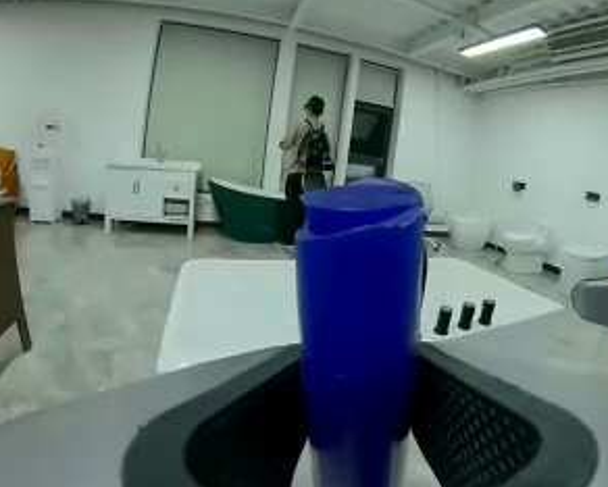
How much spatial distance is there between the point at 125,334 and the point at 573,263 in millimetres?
3690

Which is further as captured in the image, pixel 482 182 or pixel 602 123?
pixel 482 182

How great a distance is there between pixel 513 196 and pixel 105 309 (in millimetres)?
4765

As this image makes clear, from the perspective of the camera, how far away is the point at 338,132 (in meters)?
4.22

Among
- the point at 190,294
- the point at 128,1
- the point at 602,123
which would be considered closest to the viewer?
the point at 190,294

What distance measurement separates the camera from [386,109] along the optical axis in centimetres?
432.8

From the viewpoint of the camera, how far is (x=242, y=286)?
1174mm

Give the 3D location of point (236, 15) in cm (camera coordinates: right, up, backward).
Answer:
(-97.0, 287.4, -340.4)

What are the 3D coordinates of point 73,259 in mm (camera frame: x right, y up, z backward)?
(-1959, -181, -2463)

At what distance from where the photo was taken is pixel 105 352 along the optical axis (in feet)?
4.86

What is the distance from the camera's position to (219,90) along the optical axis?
12.201 ft

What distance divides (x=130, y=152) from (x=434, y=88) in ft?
14.45

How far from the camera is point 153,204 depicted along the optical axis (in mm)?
3322

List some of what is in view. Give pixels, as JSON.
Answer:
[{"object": "bottle", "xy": [363, 369]}]

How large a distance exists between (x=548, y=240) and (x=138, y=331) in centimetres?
414.0

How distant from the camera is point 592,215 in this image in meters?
2.69

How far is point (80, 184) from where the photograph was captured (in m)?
3.50

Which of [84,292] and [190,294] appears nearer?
[190,294]
